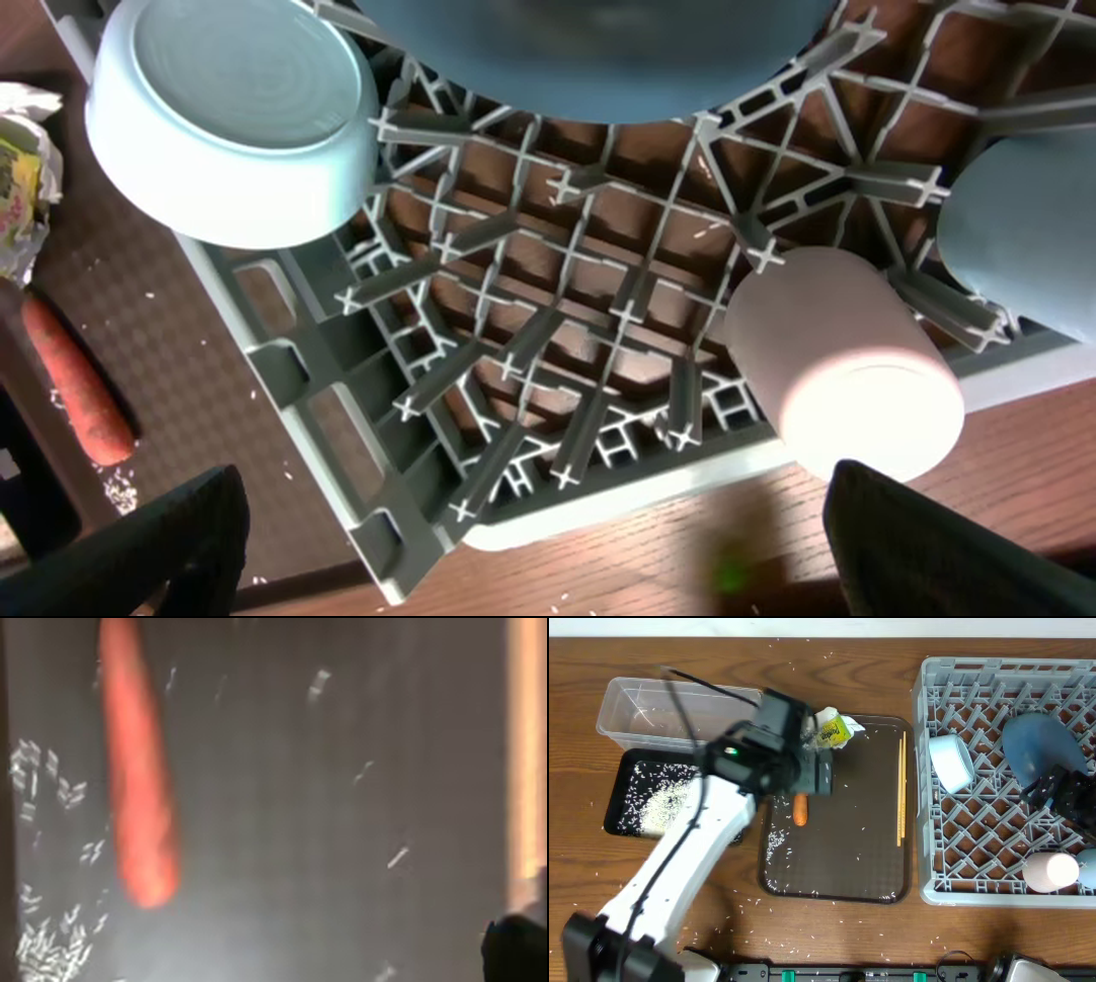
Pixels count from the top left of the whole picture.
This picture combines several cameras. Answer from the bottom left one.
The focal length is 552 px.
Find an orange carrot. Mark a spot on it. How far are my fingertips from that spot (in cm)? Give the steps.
Where the fingertips would meet: pixel (223, 945), depth ≈ 9.5 cm
Orange carrot: pixel (136, 767), depth ≈ 24.1 cm
Ahead = object depth - fingertip depth = 24.1 - 9.5 = 14.6 cm
Right of the fingertips ≈ -4.0 cm
Down from the fingertips ≈ -2.6 cm
Distance = sqrt(ahead^2 + right^2 + down^2) = sqrt(14.6^2 + (-4.0)^2 + (-2.6)^2) = 15.4 cm
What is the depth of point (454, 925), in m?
0.296
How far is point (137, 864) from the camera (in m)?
0.238
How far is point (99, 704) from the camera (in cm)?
25.7
